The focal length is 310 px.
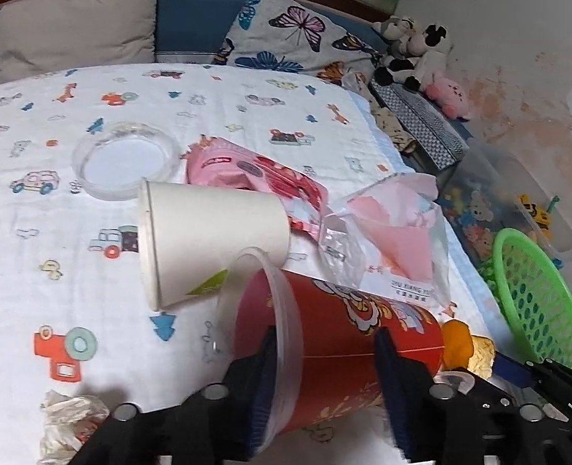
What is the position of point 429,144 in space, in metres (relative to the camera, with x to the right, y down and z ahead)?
(0.491, -0.317, 0.967)

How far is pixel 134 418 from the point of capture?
0.065m

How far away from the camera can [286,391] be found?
0.095 metres

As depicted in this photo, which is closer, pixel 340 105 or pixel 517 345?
pixel 517 345

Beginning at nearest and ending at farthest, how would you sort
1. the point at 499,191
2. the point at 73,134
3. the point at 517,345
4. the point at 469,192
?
1. the point at 517,345
2. the point at 73,134
3. the point at 499,191
4. the point at 469,192

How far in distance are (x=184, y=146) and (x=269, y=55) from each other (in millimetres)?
849

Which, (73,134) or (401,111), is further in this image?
(401,111)

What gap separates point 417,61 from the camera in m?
1.053

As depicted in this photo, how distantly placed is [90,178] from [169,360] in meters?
0.166

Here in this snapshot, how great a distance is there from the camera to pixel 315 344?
0.343 feet

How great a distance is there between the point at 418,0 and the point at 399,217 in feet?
5.281

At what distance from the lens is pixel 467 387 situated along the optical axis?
0.515 feet

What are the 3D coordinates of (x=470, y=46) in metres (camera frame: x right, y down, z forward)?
(0.734, -0.807, 0.950)

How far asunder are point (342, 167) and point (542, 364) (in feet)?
0.915

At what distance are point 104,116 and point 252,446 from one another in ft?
1.108

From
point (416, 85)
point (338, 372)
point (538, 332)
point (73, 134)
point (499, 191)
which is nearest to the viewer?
point (338, 372)

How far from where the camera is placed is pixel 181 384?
0.490 ft

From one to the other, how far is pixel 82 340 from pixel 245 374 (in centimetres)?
12.7

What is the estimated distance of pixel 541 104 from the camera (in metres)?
0.726

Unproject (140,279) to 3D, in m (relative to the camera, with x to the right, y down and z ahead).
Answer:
(-0.095, 0.028, 0.182)

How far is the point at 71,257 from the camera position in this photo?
6.89 inches

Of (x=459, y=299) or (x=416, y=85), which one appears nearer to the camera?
(x=459, y=299)

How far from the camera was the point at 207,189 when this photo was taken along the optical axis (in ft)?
0.560
